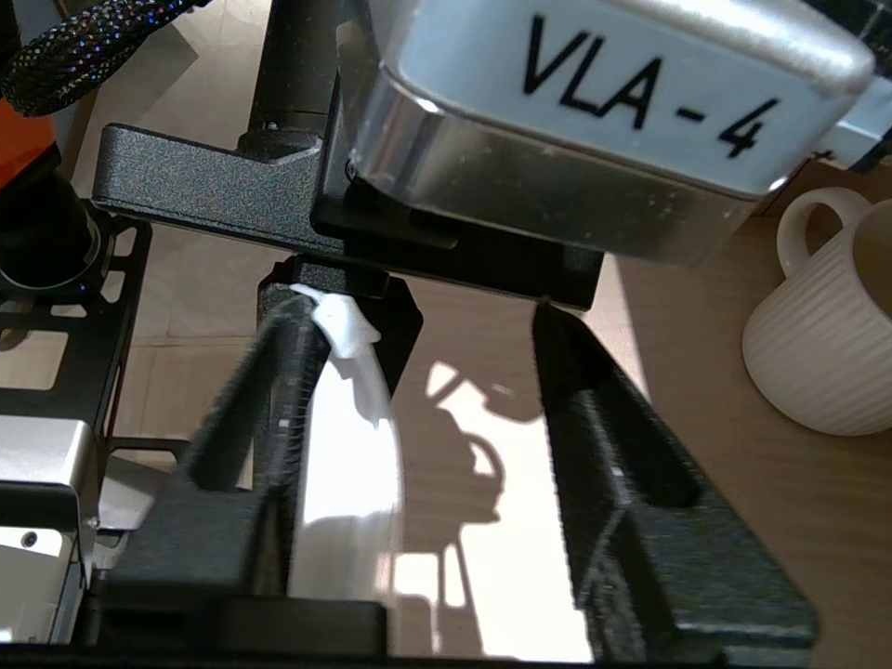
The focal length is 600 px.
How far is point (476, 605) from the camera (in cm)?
29.6
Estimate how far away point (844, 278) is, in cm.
28.2
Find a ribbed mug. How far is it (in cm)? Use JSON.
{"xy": [846, 324], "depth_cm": 28.3}
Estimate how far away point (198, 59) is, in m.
2.004
